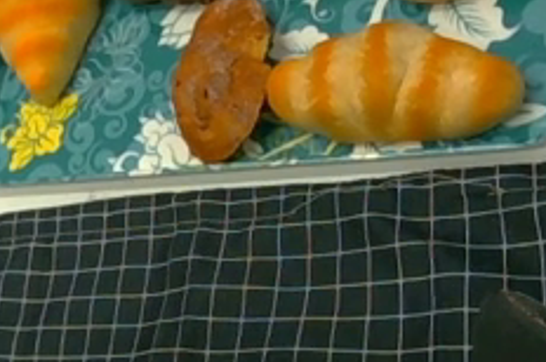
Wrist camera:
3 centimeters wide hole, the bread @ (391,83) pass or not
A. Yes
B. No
B
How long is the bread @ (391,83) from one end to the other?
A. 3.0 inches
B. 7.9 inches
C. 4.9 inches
C
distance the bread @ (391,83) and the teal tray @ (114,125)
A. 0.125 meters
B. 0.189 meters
B
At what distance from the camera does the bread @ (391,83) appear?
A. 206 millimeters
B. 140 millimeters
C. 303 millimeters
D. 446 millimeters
D
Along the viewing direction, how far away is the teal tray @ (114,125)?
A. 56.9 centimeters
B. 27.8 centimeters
A
